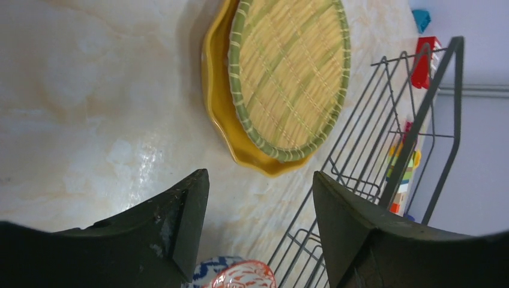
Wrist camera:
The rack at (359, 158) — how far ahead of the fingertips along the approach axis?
193mm.
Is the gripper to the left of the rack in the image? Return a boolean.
True
